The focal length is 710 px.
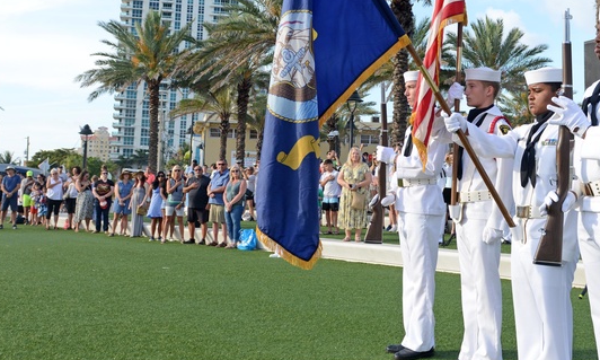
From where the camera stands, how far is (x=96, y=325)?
6.41m

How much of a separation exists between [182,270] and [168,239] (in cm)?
782

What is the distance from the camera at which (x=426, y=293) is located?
216 inches

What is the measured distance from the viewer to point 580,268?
9.32 metres

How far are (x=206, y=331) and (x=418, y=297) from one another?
1.93 meters

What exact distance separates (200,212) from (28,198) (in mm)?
10623

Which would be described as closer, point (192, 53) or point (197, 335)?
point (197, 335)

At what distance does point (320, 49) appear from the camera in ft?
17.2

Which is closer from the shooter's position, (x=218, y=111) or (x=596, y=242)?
(x=596, y=242)

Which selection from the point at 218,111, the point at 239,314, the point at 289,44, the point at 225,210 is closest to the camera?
the point at 289,44

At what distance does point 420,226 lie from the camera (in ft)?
18.3

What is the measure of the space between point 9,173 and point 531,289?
2135 cm

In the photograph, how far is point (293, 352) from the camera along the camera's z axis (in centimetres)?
549

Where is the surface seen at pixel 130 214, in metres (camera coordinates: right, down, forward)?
(-5.08, 1.04, 21.90)

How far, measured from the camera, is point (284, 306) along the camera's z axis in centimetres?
763

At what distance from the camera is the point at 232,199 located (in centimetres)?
1616

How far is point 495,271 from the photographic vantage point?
5011 millimetres

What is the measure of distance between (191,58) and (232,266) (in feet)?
65.2

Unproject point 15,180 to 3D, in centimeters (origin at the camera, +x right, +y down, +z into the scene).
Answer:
(-903, -2, 2339)

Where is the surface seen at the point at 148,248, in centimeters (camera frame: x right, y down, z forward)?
(-321, 146, 1552)

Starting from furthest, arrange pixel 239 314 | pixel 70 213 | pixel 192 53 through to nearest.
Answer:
pixel 192 53, pixel 70 213, pixel 239 314

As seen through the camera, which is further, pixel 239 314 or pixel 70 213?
pixel 70 213

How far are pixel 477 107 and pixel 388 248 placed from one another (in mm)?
7467
